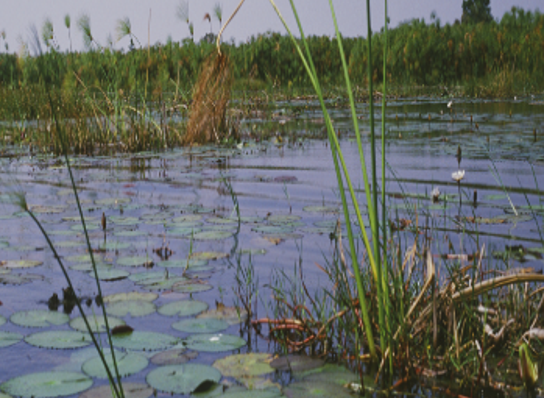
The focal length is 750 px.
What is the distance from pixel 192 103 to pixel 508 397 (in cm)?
735

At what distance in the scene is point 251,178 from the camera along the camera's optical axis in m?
6.62

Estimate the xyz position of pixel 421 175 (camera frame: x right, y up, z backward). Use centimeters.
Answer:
(119, 19, -643)

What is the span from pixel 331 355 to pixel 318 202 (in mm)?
2902

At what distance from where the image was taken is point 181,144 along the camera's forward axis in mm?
9646

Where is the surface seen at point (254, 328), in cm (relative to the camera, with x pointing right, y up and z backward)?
(-7, -48, -280)

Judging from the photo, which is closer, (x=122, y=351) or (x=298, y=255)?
(x=122, y=351)

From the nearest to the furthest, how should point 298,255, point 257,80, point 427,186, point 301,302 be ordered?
point 301,302 → point 298,255 → point 427,186 → point 257,80

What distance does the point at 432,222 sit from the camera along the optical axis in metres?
4.56

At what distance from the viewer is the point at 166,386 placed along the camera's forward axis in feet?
7.26

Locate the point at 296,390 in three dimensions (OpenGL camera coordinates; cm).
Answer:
(7, -56, -226)

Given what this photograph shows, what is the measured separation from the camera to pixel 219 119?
31.7ft

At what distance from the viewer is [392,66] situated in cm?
2399

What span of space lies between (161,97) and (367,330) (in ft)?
24.2

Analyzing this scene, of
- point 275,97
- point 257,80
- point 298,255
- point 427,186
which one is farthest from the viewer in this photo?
point 257,80

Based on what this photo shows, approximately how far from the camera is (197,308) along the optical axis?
3.00m

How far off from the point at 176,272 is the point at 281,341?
39.1 inches

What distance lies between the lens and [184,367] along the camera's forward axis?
7.77 ft

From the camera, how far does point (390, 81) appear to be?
81.3ft

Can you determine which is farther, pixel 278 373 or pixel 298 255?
pixel 298 255

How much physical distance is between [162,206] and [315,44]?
64.5 ft

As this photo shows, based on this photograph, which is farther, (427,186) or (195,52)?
(195,52)

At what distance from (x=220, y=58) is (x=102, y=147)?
1995 mm
